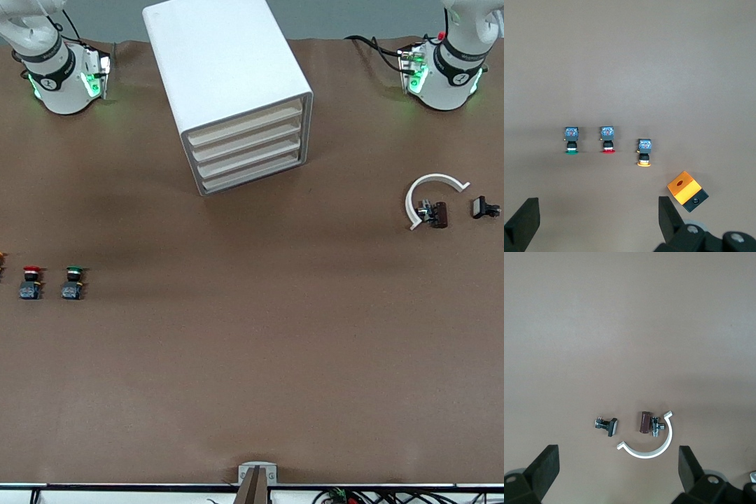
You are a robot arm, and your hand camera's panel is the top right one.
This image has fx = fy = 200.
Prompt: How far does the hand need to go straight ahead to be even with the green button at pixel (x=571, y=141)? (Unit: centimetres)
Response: 41.1 cm or so.

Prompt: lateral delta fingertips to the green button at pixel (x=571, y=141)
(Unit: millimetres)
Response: 101 mm to the left or so.

